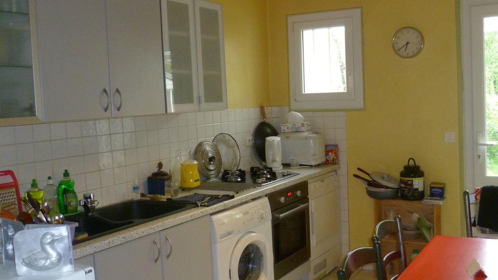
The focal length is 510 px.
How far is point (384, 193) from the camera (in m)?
4.005
